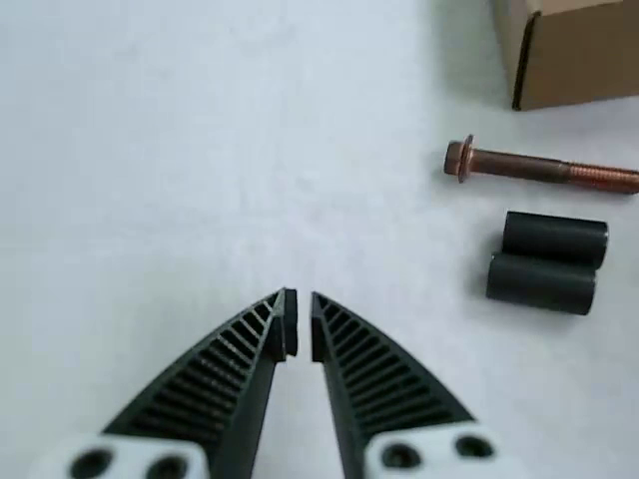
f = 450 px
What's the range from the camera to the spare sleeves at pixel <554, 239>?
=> 6.3 inches
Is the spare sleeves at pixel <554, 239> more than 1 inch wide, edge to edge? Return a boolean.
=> False
